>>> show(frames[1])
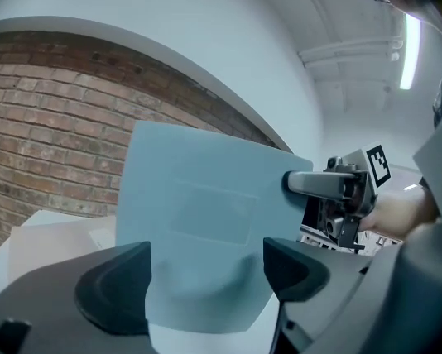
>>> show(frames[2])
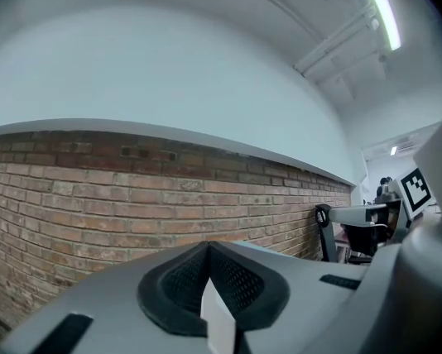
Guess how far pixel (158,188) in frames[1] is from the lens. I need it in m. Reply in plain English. Approximately 0.125 m.
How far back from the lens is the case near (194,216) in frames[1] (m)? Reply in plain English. 0.128 m from the camera.
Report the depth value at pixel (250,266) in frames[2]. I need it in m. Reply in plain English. Somewhere near 0.067 m.
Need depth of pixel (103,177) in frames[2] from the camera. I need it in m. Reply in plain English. Pixel (103,177) in frames[2] sits about 0.357 m away.
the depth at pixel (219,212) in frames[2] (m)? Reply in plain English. 0.553 m or so.
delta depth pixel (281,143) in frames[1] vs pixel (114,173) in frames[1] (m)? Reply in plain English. 0.585 m more distance.
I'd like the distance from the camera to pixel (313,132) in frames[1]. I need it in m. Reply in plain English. About 1.540 m from the camera.
